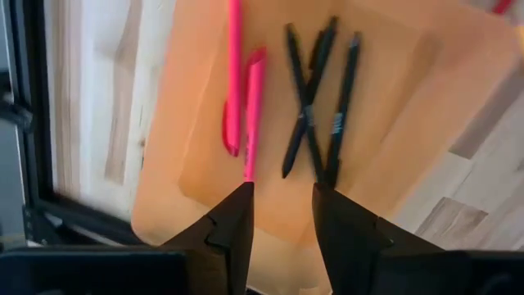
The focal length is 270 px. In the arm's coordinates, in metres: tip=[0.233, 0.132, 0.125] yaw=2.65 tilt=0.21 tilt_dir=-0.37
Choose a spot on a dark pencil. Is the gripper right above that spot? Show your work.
Dark pencil: at (306, 110)
Going straight down, the gripper lands at: (307, 117)
Error right in the image: about 0.000 m
Error up in the image: about 0.007 m
Image right, in the arm's axes = (cos(yaw), sin(yaw)) = (cos(2.65), sin(2.65)) = (-0.882, 0.472)
Image up, in the arm's axes = (-sin(yaw), cos(yaw)) = (-0.472, -0.882)
Move = error right * image right + error up * image up = 0.000 * (-0.882, 0.472) + 0.007 * (-0.472, -0.882) = (-0.003, -0.006) m
New position = tip + move = (0.233, 0.132) + (-0.003, -0.006) = (0.230, 0.126) m
Distance to move = sqrt((-0.003)^2 + (-0.006)^2) = 0.007 m
Lined up (within 0.02 m)? 0.007 < 0.02, so yes
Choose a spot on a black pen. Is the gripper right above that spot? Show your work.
Black pen: at (339, 123)
Going straight down, the gripper lands at: (307, 117)
Error right in the image: about 0.028 m
Error up in the image: about -0.003 m
Image right, in the arm's axes = (cos(yaw), sin(yaw)) = (cos(2.65), sin(2.65)) = (-0.882, 0.472)
Image up, in the arm's axes = (-sin(yaw), cos(yaw)) = (-0.472, -0.882)
Move = error right * image right + error up * image up = 0.028 * (-0.882, 0.472) + (-0.003) * (-0.472, -0.882) = (-0.023, 0.016) m
New position = tip + move = (0.233, 0.132) + (-0.023, 0.016) = (0.210, 0.148) m
Distance to move = sqrt((-0.023)^2 + 0.016^2) = 0.028 m
Lined up (within 0.02 m)? 0.028 >= 0.02, so no
